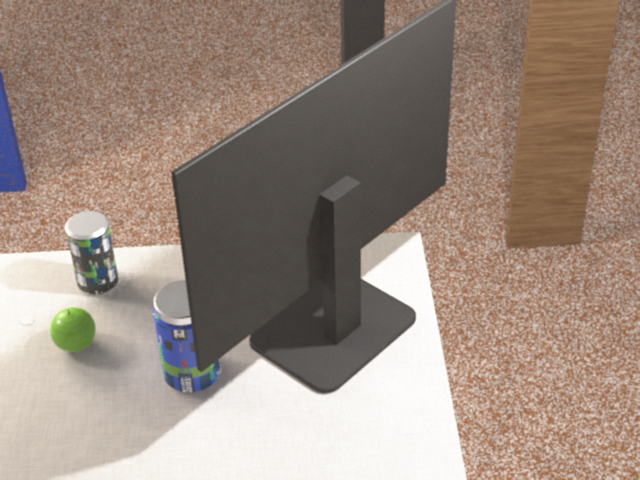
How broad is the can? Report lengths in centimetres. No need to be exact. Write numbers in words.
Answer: Six centimetres.
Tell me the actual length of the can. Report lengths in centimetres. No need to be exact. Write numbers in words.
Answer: Thirteen centimetres.
